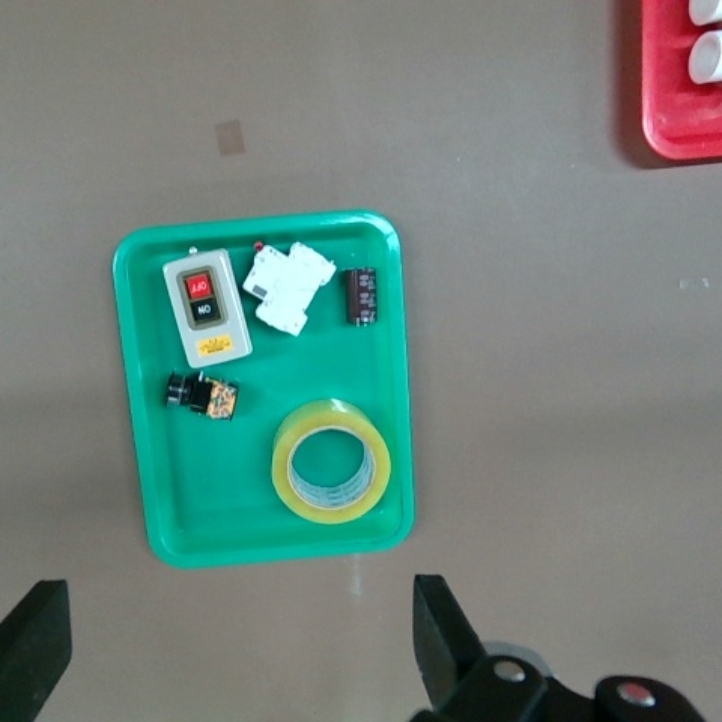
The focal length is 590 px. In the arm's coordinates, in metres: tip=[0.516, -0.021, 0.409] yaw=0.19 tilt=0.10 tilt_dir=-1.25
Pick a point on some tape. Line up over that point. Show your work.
Tape: at (331, 461)
Going straight down, the gripper lands at: (265, 353)
Gap right in the image ≈ 0.065 m
Gap up in the image ≈ -0.112 m
Image right, in the arm's axes = (cos(yaw), sin(yaw)) = (cos(0.19), sin(0.19)) = (0.982, 0.189)
Image up, in the arm's axes = (-sin(yaw), cos(yaw)) = (-0.189, 0.982)
Move = gap right × image right + gap up × image up = 0.065 × (0.982, 0.189) + (-0.112) × (-0.189, 0.982) = (0.085, -0.098) m
New position = tip + move = (0.516, -0.021) + (0.085, -0.098) = (0.601, -0.119) m
Distance to move = √(0.085² + (-0.098)²) = 0.130 m
Lined up already (within 0.02 m)? 0.130 ≥ 0.02, so no
